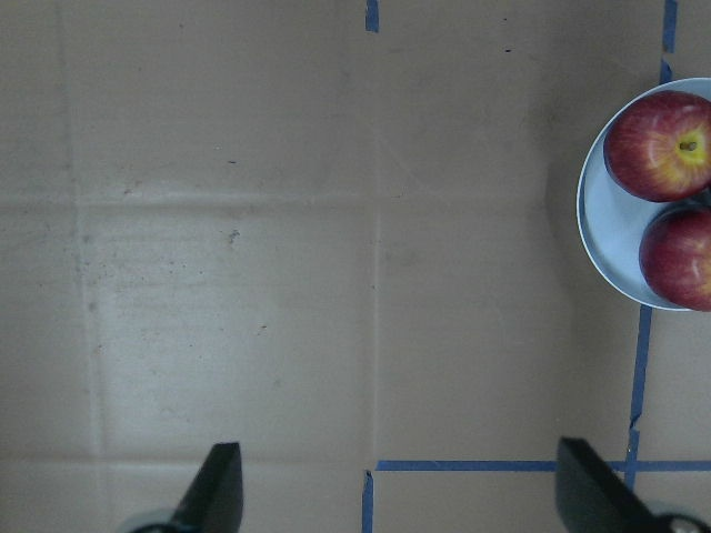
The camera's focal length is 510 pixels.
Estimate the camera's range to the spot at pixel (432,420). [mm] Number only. 453
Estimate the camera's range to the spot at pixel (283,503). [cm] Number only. 46.6
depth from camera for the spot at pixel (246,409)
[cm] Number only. 45.3
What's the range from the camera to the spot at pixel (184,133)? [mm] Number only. 417
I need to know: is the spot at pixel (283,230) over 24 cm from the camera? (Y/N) Y
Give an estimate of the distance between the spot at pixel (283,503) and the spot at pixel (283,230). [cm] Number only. 24.9
